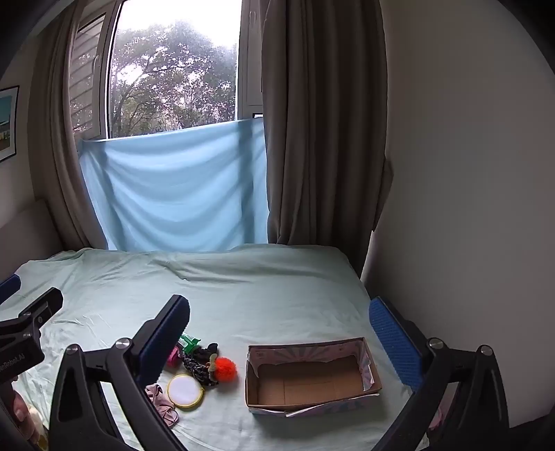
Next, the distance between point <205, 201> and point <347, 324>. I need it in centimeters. 90.0 cm
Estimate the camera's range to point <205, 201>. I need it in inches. 42.7 in
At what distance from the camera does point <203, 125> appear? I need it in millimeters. 923 mm
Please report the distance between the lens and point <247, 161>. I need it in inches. 39.8 in
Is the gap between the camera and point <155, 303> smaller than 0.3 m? no
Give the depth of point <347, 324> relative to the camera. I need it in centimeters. 62.1 cm
